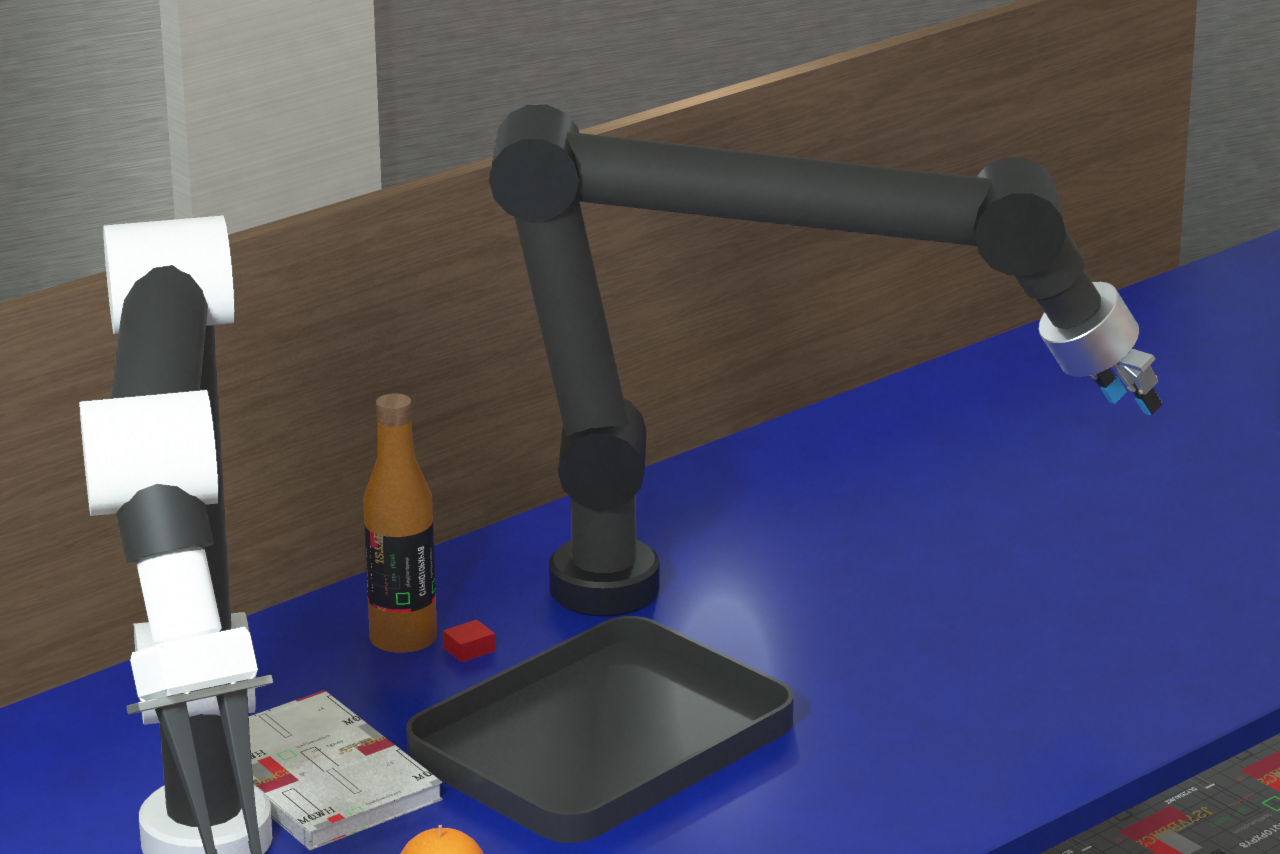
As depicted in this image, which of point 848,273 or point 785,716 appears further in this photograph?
point 848,273

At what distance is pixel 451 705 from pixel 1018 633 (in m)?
0.519

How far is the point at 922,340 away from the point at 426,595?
1.010 m

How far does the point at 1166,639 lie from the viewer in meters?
3.008

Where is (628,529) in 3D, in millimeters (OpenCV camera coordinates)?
(-10, 92, 3045)

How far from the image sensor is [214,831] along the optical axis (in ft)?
8.765

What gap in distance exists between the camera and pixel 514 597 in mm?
3085

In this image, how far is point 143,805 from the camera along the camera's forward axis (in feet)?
8.888

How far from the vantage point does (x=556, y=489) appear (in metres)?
3.531

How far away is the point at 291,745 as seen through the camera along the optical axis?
2822 millimetres

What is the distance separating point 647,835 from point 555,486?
0.850 m

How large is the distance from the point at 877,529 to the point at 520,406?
1.465ft

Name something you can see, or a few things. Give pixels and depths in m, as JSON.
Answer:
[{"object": "bottle", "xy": [399, 537], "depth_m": 2.945}, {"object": "book", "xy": [332, 771], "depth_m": 2.785}]

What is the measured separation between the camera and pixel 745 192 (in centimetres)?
287.4

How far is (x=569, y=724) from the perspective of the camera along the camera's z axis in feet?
9.439

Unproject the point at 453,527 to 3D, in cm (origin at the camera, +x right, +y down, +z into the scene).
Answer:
(-18.9, 10.2, 345.5)

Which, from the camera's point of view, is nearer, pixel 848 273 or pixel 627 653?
pixel 627 653
